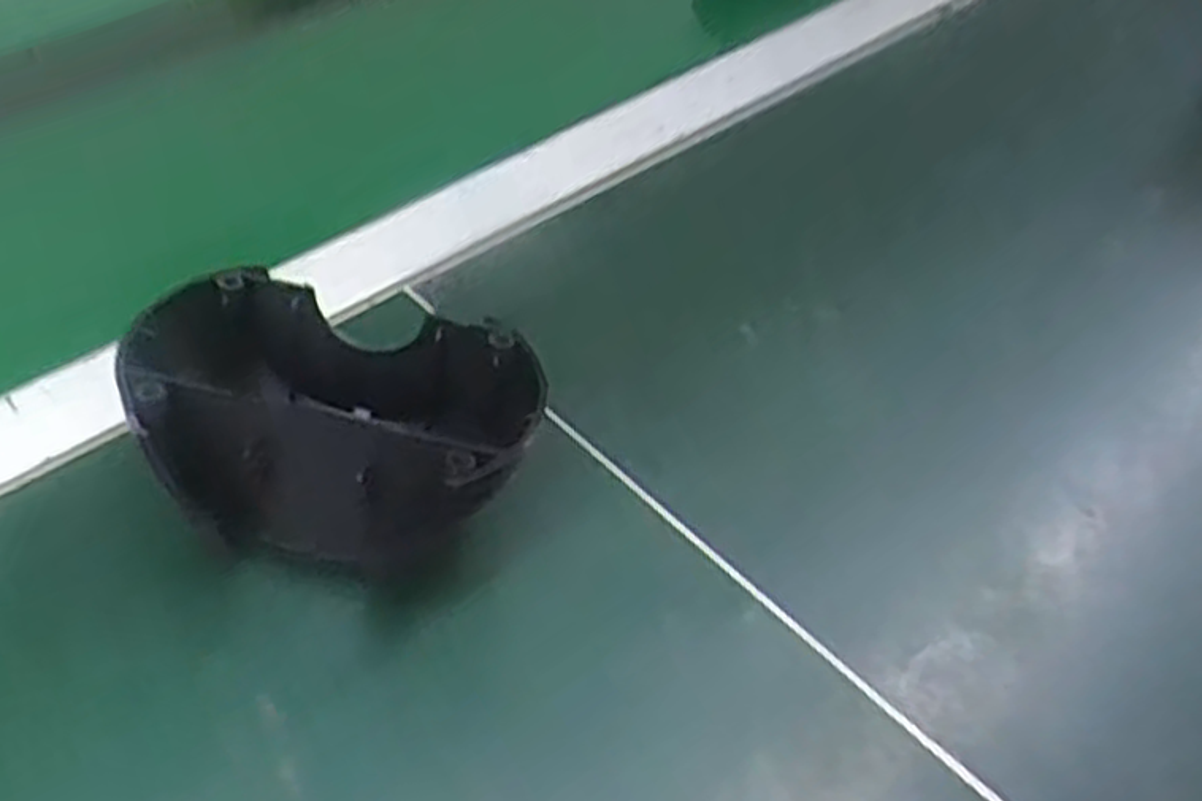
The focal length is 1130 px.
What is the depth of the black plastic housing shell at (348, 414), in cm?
38.0
